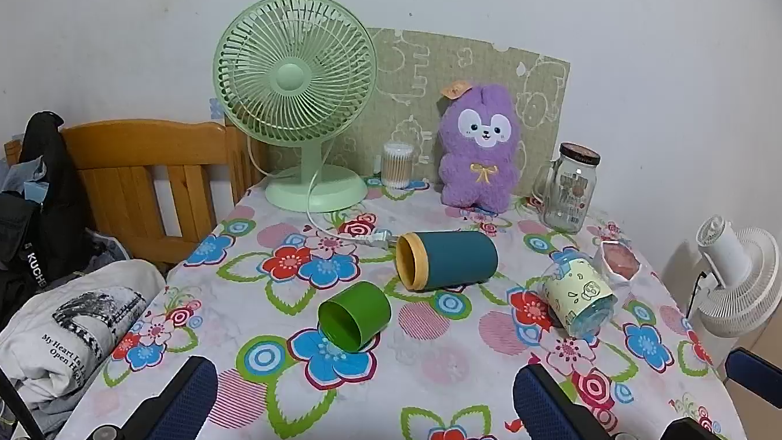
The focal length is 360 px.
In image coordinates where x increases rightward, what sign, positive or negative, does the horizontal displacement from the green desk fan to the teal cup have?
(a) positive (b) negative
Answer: a
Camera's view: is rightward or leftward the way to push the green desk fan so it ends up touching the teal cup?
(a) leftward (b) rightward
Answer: b
